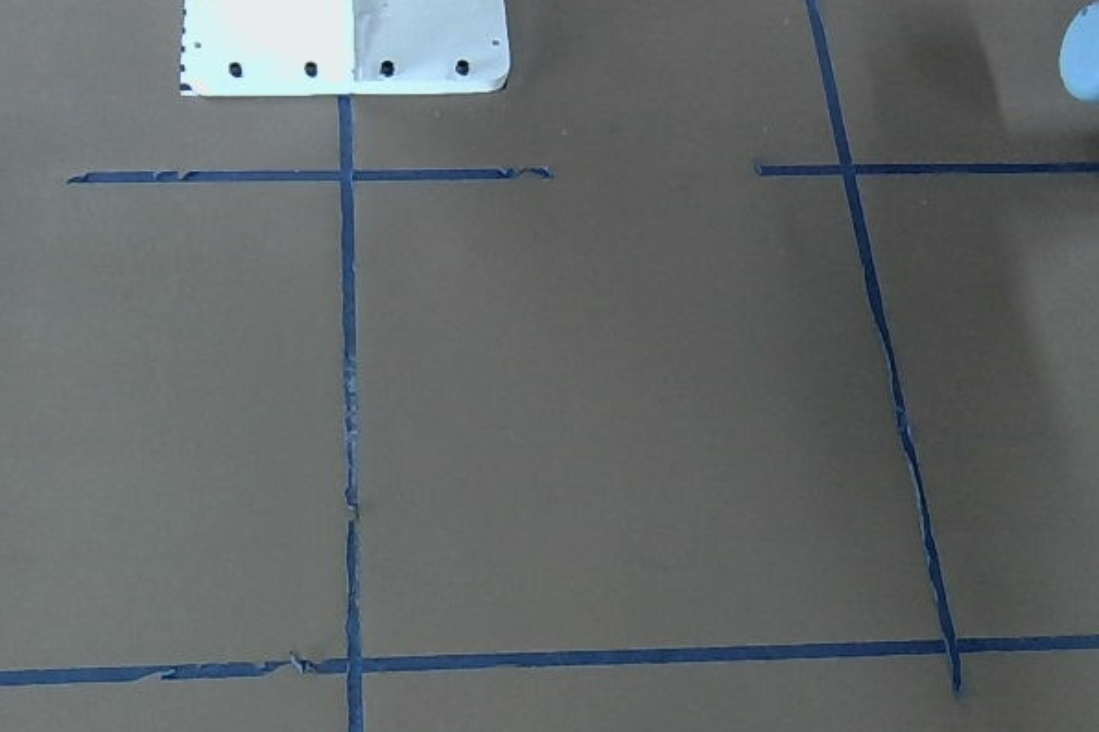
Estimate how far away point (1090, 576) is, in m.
0.884
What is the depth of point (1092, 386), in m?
0.953
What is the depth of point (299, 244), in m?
0.968
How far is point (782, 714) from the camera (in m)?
0.838
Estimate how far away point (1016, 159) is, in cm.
103.2
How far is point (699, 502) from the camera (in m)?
0.897
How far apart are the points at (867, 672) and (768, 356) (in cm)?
24.9
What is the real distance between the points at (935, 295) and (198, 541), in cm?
58.7
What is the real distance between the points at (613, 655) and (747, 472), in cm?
17.4
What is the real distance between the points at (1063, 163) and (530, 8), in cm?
45.4
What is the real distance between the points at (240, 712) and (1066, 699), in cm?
54.5
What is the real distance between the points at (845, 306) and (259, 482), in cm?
46.4
